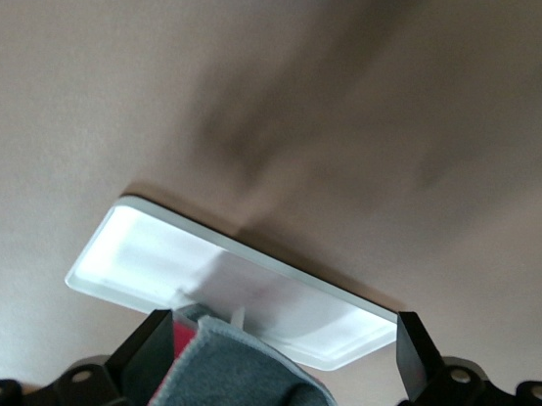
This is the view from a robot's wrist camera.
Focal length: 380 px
Q1. If the small white tray at (149, 258) were pushed a little toward the left edge of the frame, would it get farther from the centre?
A1. yes

Q2. Pulling the small white tray at (149, 258) toward the side edge of the photo it's closest to: right or left?
A2. left

